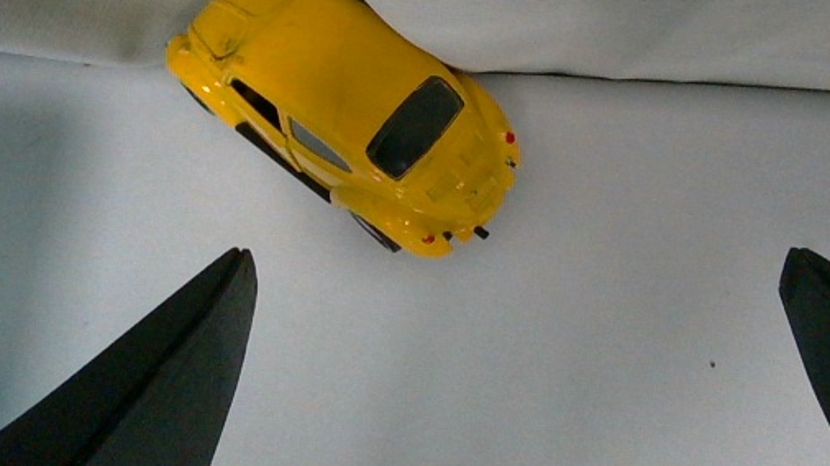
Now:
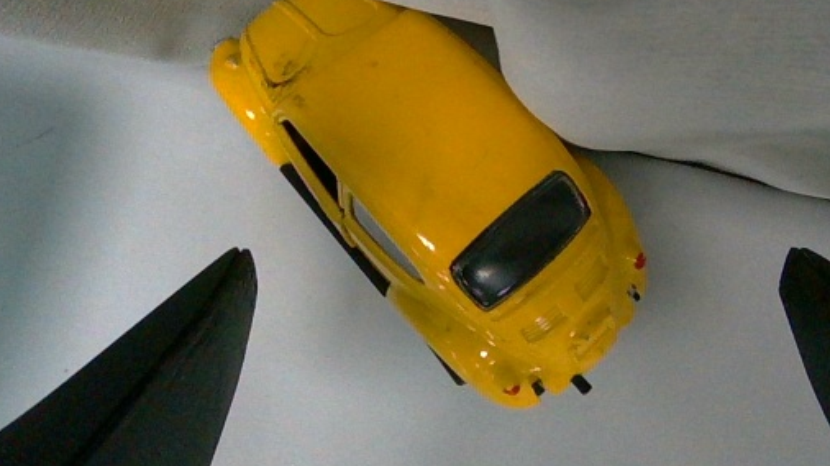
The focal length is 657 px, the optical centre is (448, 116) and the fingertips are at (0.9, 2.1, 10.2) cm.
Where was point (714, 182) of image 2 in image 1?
[567, 84]
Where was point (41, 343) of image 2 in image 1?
[62, 308]
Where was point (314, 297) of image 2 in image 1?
[277, 220]
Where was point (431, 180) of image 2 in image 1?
[342, 92]
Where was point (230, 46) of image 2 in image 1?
[181, 39]
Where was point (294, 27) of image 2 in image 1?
[229, 15]
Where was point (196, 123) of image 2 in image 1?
[162, 110]
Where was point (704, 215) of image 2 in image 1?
[562, 108]
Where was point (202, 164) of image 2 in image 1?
[173, 141]
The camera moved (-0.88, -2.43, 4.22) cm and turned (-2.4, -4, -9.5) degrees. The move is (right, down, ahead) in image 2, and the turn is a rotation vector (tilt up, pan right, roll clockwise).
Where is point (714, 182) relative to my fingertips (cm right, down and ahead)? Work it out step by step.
Match in image 1: (567, 84)
Lens distortion: small
Without the rotation = (567, 84) rotated by (2.4, 4, 9.5) degrees = (621, 80)
Shift in y = 80 - 182 = -102 px
Pixels from centre = 80 - 116 = -36 px
Depth = (focal length * move down - pixels from centre * move ahead) / shift = (657 * (-2.43) - (-36) * 4.22) / (-102) = (-1596.51 - (-151.92)) / (-102) = -1444.59 / (-102) = 14.2 cm
Right of the camera = (x - centre x) * depth / focal length = (714 - 448) * 14.2 / 657 = 5.7 cm
Down from the camera = (y - centre y) * depth / focal length = (182 - 116) * 14.2 / 657 = 1.4 cm
From the fingertips = (right, down, depth) - fingertips = (5.7, 1.4, 14.2) - (0.9, 2.1, 10.2) = (4.8, -0.7, 4.0) cm
Between the fingers? no
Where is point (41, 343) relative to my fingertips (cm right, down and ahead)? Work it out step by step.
Match in image 1: (62, 308)
Lens distortion: small
Without the rotation = (62, 308) rotated by (2.4, 4, 9.5) degrees = (102, 213)
Shift in y = 213 - 343 = -130 px
Pixels from centre = 213 - 116 = 97 px
Depth = (focal length * move down - pixels from centre * move ahead) / shift = (657 * (-2.43) - 97 * 4.22) / (-130) = (-1596.51 - 409.34) / (-130) = -2005.85 / (-130) = 15.4 cm
Right of the camera = (x - centre x) * depth / focal length = (41 - 448) * 15.4 / 657 = -9.5 cm
Down from the camera = (y - centre y) * depth / focal length = (343 - 116) * 15.4 / 657 = 5.3 cm
From the fingertips = (right, down, depth) - fingertips = (-9.5, 5.3, 15.4) - (0.9, 2.1, 10.2) = (-10.4, 3.2, 5.2) cm
Between the fingers? no
